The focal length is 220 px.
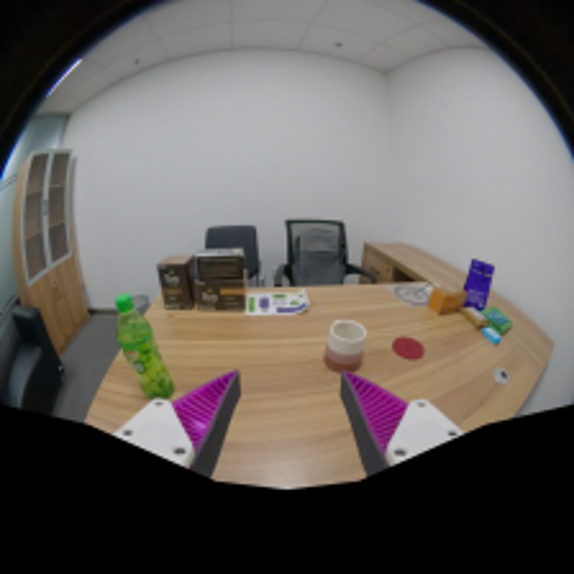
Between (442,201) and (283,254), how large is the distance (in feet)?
4.494

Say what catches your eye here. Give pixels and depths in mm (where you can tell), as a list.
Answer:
- red disc (408, 349): 470 mm
- small pale cup (347, 339)
- standing phone (477, 278): 600 mm
- green plastic bottle (137, 342): 275 mm
- wooden table (270, 385): 390 mm

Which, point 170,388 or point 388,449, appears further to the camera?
point 170,388

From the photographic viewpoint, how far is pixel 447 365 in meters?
0.405

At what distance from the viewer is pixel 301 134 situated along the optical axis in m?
1.519

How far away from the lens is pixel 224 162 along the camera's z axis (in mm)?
1533

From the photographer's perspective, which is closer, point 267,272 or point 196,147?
point 196,147

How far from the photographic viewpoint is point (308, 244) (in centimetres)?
135.8

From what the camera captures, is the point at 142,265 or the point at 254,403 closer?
the point at 254,403

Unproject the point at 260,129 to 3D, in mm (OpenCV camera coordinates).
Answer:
(-227, -1249, 1458)

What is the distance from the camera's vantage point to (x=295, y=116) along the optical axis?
1.446m

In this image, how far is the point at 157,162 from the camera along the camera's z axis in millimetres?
1416

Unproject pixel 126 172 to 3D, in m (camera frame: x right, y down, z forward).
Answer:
(-1.428, -0.996, 1.377)

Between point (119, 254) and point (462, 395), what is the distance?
8.015 feet

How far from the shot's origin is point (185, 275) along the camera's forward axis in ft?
1.913

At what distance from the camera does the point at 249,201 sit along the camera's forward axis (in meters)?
1.694

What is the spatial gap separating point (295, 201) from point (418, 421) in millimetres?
1838

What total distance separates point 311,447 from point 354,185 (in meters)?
1.934
